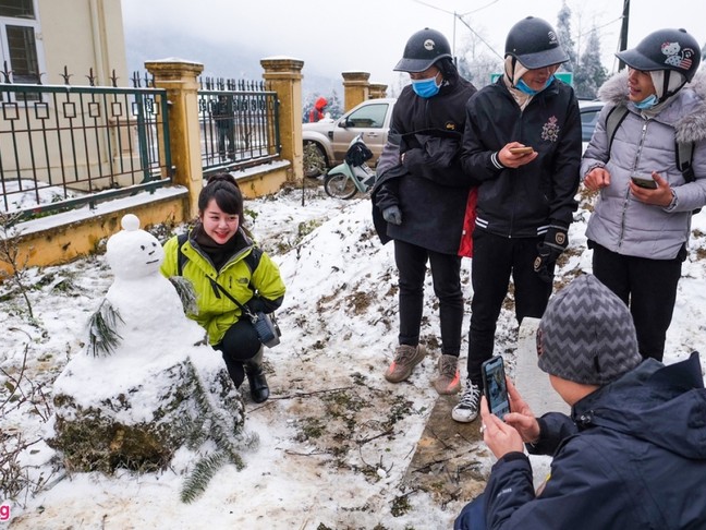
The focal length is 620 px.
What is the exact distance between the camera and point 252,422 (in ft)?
10.8

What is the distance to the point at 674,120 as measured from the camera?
2670mm

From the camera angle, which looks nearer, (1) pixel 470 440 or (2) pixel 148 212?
(1) pixel 470 440

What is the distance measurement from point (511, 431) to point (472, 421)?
1.56m

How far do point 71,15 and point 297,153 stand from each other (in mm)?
4282

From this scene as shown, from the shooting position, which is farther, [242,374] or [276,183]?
[276,183]

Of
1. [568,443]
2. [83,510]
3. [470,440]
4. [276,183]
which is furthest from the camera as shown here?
[276,183]

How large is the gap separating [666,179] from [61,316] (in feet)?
14.5

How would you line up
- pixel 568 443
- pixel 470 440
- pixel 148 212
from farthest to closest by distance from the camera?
pixel 148 212
pixel 470 440
pixel 568 443

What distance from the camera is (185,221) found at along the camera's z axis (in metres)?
8.35

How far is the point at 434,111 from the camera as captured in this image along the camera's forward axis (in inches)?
129

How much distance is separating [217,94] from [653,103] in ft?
24.4

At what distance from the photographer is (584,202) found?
5.09 metres

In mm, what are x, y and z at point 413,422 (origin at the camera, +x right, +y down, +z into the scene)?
(321, 836, 3319)

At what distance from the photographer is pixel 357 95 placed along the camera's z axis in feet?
51.6

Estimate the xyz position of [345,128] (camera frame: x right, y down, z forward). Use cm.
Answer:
(-14, -272, 1245)

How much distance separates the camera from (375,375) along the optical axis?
388cm

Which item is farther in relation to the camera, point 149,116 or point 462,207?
point 149,116

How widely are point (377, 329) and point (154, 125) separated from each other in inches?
196

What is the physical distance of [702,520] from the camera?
49.1 inches

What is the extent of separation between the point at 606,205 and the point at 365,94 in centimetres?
1355

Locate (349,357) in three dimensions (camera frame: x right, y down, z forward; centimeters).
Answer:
(-3, 62, 418)

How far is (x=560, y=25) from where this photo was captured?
43.0 m
